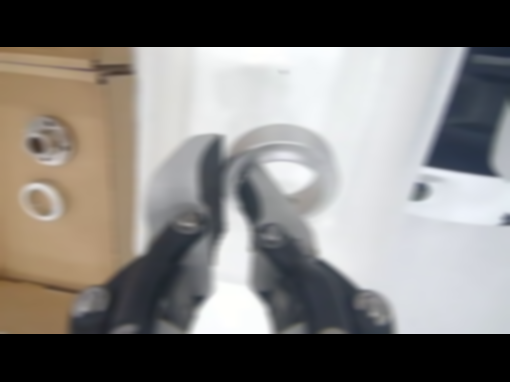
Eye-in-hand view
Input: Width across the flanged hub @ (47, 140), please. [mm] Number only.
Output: 57
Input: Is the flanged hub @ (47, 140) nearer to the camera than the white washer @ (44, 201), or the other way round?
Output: flanged hub
